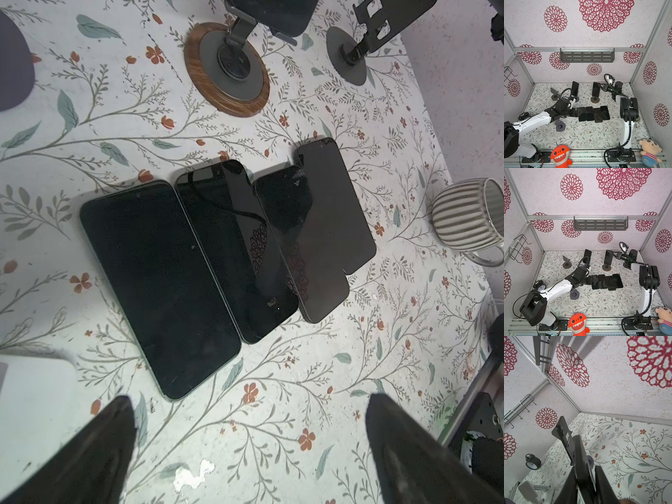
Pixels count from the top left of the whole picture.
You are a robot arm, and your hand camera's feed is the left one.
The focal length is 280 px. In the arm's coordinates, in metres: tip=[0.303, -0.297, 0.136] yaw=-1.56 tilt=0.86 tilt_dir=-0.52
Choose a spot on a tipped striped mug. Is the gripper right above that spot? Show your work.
Tipped striped mug: pixel (473, 218)
Going straight down, the gripper lands at: (160, 367)
Gap right in the image ≈ 0.399 m
Gap up in the image ≈ 0.158 m
Image right, in the arm's axes = (cos(yaw), sin(yaw)) = (cos(-1.56), sin(-1.56)) = (0.011, -1.000)
Image up, in the arm's axes = (-sin(yaw), cos(yaw)) = (1.000, 0.011)
Move = gap right * image right + gap up * image up = 0.399 * (0.011, -1.000) + 0.158 * (1.000, 0.011) = (0.162, -0.397) m
Goal = tip + move = (0.303, -0.297) + (0.162, -0.397) = (0.465, -0.694) m
Distance to move = sqrt(0.162^2 + (-0.397)^2) = 0.429 m
Lined up (within 0.02 m)? 0.429 >= 0.02, so no
